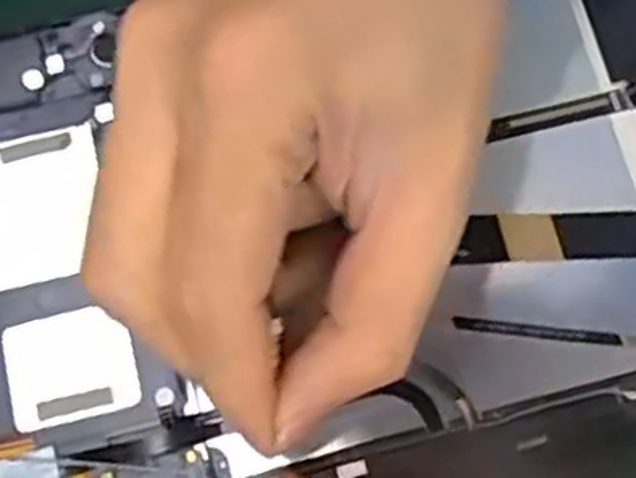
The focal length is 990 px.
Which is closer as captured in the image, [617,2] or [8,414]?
[8,414]

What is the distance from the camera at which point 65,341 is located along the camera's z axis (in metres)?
0.273

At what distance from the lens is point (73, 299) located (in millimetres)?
275

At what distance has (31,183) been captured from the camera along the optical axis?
0.931 feet

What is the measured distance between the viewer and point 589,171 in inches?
11.15

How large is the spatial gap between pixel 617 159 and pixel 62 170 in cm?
15.9

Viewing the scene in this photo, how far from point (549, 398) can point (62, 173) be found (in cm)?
14.9

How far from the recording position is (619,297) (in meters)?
0.274

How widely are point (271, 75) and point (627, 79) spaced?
0.144m

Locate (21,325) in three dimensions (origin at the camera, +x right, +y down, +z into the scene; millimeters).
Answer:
(-79, 23, 273)

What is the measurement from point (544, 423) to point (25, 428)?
0.448 feet

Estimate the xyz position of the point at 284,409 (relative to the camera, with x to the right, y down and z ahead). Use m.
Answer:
(-0.007, 0.036, 0.214)

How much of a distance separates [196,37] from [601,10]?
154 mm

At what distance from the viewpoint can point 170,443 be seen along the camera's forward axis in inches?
10.31

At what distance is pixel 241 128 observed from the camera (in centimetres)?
18.6

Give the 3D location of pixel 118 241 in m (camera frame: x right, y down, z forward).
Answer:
(-0.040, 0.000, 0.204)

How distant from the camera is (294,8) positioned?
7.34 inches

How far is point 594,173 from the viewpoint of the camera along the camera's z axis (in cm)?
28.3

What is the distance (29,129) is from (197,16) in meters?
0.111
